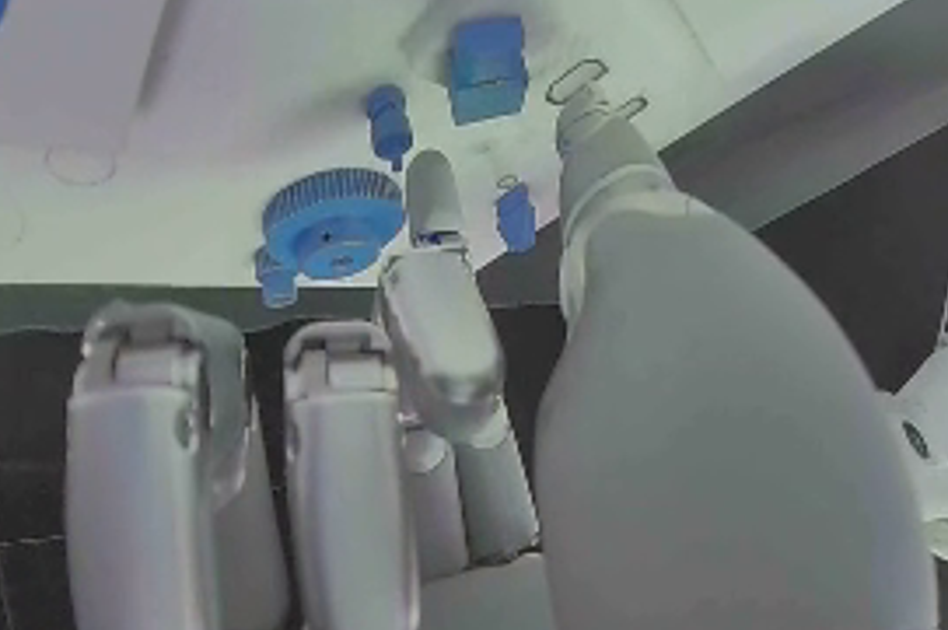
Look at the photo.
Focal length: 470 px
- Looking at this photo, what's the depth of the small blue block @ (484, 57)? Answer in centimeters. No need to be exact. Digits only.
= 12
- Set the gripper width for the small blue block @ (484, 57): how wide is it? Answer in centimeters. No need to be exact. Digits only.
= 2
